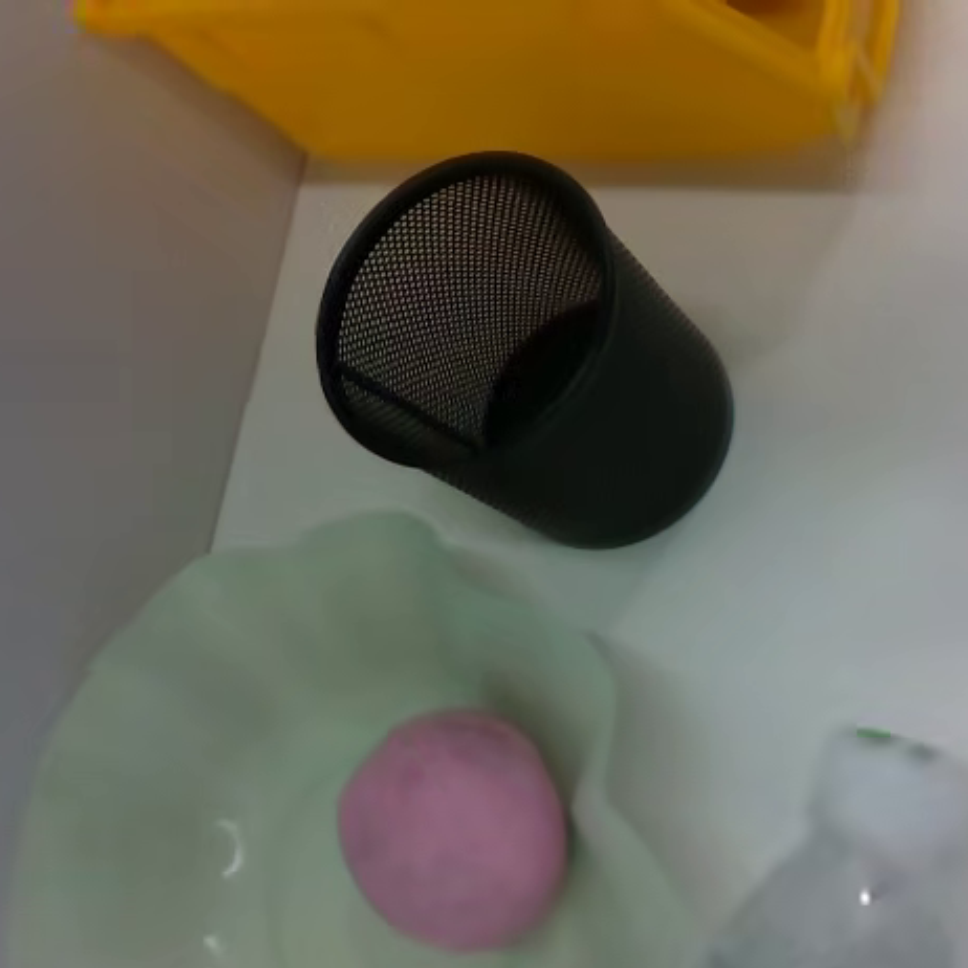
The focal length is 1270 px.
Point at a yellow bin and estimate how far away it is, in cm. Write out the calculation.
Position in the image: (361, 78)
Edges: (210, 79), (881, 79)
Span in the image = 881 - 210 = 671 px
Actual span ≈ 20.7 cm
Distance = focal length * actual span / span in the image = 1270 * 20.7 / 671 = 39.2 cm
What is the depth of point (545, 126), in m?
0.398
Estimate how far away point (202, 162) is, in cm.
44.3
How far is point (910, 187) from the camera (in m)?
0.368
